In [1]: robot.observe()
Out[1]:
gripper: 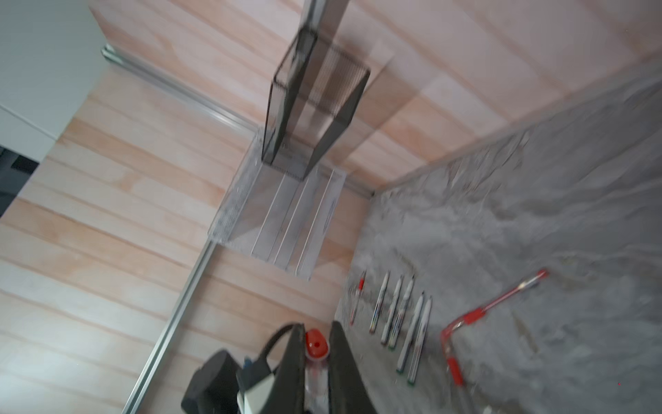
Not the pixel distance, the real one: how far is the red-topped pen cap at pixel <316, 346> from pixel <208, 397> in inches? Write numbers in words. Eleven inches.
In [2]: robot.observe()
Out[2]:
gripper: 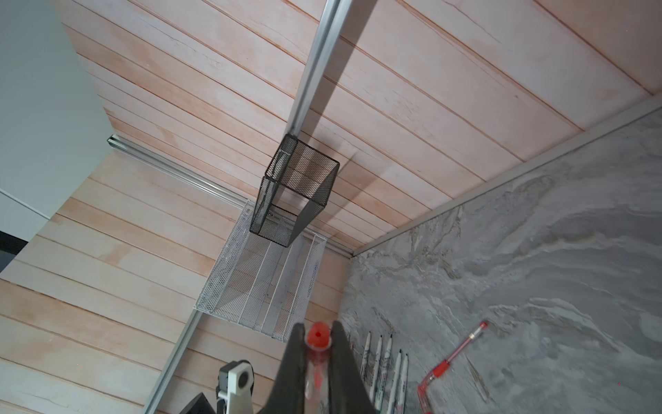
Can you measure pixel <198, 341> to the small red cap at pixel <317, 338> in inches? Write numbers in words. Thirty-one inches.
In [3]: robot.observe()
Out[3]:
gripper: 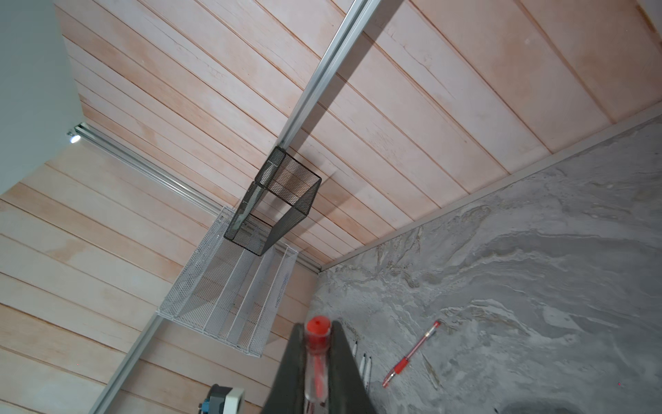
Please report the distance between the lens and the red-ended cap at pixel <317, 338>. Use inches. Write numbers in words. Three inches.
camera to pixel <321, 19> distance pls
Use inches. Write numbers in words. Fifteen inches.
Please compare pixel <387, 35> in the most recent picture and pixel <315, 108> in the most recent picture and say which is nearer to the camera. Pixel <387, 35> in the most recent picture.
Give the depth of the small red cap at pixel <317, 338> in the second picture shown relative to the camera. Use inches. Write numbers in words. Three inches.
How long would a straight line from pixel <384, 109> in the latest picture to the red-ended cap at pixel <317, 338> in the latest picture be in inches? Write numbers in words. Seventeen inches.
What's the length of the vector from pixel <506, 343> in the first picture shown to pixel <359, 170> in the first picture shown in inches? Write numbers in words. Twenty-three inches.
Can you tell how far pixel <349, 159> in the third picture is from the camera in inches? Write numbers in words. Twenty-two inches.
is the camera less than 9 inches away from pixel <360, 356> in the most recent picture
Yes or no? No.
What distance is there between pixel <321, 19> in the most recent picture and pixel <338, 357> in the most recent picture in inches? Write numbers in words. Eighteen inches.
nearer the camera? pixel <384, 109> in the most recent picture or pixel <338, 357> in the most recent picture Pixel <338, 357> in the most recent picture.
